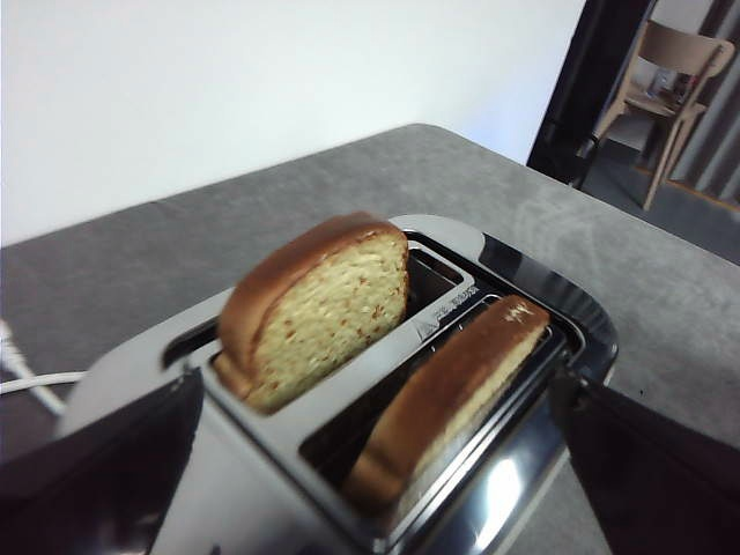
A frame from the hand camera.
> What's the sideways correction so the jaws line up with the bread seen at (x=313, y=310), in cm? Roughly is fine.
3 cm to the left
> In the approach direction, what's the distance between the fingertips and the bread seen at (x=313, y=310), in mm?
82 mm
